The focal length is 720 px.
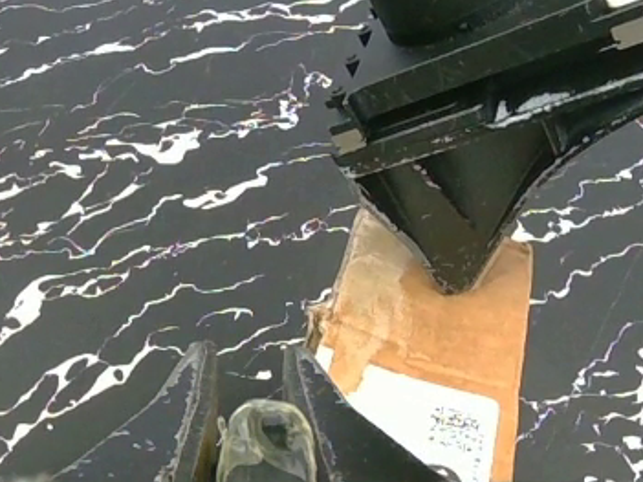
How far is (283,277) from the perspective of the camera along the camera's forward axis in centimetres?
36.9

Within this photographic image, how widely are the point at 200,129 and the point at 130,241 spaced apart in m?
0.106

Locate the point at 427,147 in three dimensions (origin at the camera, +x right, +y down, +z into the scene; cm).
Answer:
(3.0, -2.7, 21.2)

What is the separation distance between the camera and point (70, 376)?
31.4 cm

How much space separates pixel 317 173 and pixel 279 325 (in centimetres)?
11.9

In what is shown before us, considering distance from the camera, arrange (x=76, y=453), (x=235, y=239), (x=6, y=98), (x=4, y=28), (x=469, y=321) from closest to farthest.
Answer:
(x=469, y=321)
(x=76, y=453)
(x=235, y=239)
(x=6, y=98)
(x=4, y=28)

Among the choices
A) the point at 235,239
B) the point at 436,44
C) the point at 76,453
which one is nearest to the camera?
the point at 436,44

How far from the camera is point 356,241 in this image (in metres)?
0.292

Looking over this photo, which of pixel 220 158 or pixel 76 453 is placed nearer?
pixel 76 453

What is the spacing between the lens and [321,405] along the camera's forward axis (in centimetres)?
10.6

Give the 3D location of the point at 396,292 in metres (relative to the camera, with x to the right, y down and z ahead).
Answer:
(0.028, 0.019, 0.274)

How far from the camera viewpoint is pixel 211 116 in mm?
463

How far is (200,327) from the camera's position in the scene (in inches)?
13.45

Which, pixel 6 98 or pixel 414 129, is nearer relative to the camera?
pixel 414 129

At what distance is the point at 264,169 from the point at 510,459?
24.7cm

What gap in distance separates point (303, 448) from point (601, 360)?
0.292 meters

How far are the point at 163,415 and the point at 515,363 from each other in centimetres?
17.8

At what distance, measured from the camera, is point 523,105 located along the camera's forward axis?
0.665 feet

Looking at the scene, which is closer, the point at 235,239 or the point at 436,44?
the point at 436,44

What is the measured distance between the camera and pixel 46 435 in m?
0.292

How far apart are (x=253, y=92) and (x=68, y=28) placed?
160 millimetres

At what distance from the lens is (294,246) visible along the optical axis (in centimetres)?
38.6

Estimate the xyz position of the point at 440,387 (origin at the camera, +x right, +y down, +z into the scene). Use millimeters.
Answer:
(40, 50, 247)
